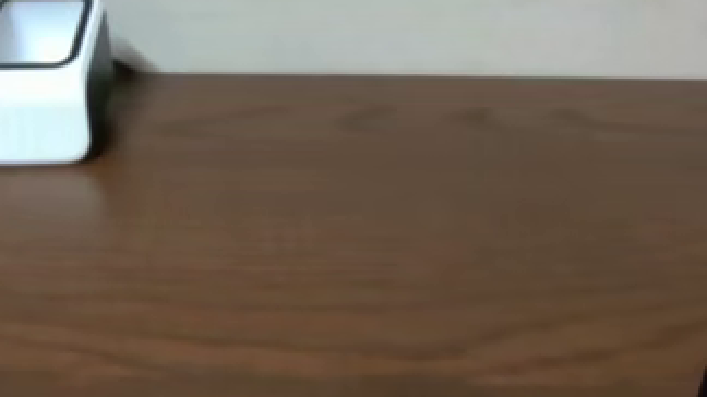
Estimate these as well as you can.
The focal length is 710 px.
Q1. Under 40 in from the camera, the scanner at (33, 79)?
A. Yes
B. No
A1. A. Yes

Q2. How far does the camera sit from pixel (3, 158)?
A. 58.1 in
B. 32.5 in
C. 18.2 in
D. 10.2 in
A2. C. 18.2 in

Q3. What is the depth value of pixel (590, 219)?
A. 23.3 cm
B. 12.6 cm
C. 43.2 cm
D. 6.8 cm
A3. C. 43.2 cm

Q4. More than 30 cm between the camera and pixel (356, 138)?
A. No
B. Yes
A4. B. Yes

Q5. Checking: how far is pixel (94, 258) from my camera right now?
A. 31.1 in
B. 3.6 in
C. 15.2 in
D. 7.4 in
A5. C. 15.2 in

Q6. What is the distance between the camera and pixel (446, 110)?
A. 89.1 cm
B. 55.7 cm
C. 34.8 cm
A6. B. 55.7 cm

